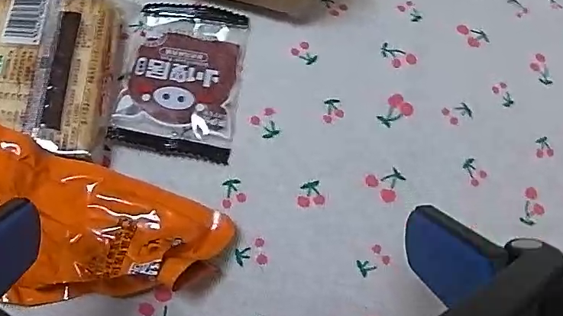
**Question:** Reading the photo row by row from the top, which of the small dark red packet located at (187, 49) or the orange wrapper would you reach first?
**Answer:** the small dark red packet

**Question:** To push the orange wrapper out of the shot without it ever being centred, should the camera turn right or left?
**Answer:** right

**Question:** Suppose the image is mirrored top-to-bottom; is the orange wrapper then positioned higher in it than the small dark red packet located at (187, 49)?
**Answer:** yes

